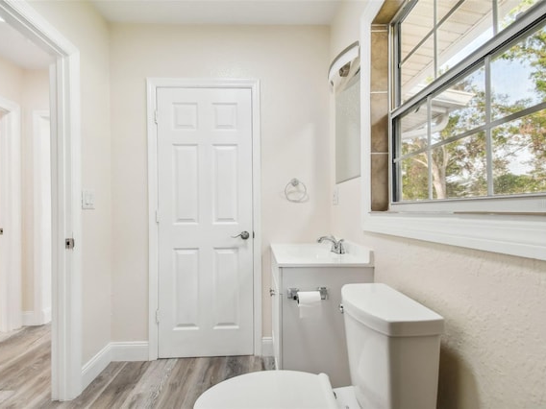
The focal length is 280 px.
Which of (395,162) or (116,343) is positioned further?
(116,343)

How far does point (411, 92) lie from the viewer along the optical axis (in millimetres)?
1307

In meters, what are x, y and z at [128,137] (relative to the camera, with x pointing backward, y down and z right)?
(-2.02, -0.50, -1.08)

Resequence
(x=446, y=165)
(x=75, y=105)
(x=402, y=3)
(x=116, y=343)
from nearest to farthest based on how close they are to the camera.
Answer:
1. (x=446, y=165)
2. (x=402, y=3)
3. (x=75, y=105)
4. (x=116, y=343)

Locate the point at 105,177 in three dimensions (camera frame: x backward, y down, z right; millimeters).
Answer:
(-1936, -196, -1201)

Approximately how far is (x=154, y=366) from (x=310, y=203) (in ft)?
5.32

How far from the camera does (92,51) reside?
182cm

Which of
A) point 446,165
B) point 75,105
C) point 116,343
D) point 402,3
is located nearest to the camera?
point 446,165

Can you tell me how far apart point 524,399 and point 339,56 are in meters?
1.76

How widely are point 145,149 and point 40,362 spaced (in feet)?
5.71

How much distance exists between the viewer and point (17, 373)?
5.96 ft

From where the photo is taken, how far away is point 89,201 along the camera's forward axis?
5.72 ft

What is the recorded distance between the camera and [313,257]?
5.48ft

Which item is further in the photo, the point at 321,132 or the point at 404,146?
the point at 321,132

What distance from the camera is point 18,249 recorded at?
2513 millimetres

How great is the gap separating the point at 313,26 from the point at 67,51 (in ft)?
5.48

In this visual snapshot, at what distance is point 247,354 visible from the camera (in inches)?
80.8

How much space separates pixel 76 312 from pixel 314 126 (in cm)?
201

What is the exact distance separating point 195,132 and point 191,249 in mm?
882

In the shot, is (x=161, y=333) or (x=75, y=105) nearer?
(x=75, y=105)

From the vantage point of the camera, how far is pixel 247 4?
188 cm

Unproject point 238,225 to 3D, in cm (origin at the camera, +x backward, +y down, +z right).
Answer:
(-208, 16, -26)

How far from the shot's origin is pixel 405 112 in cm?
132
